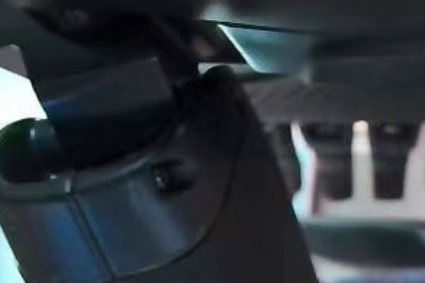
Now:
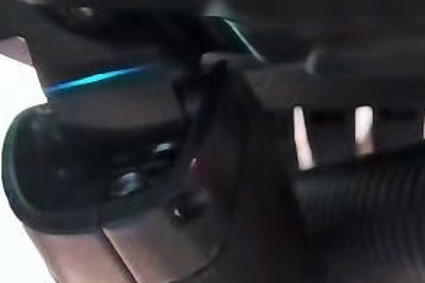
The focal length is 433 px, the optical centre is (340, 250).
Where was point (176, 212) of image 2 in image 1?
on the gripper
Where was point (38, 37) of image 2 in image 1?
on the gripper
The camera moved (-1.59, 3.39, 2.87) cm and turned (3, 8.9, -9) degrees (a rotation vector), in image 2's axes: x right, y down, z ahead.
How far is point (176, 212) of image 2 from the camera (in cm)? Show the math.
Match in image 1: it moves with the camera, so can't triangulate
Estimated depth ≈ 5.1 cm
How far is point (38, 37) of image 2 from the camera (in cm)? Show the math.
Match in image 1: it moves with the camera, so can't triangulate
Estimated depth ≈ 5.0 cm
